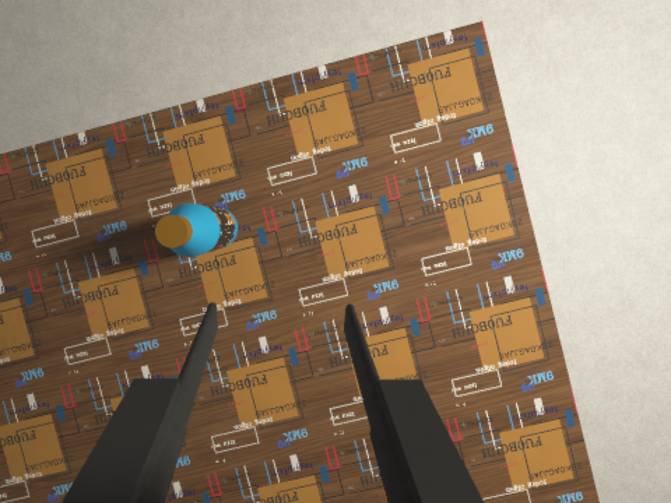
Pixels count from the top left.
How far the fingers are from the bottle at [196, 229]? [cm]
approximately 18.5cm
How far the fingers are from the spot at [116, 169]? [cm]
approximately 39.3cm
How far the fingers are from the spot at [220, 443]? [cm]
approximately 40.0cm
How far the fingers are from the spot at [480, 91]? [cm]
approximately 42.9cm
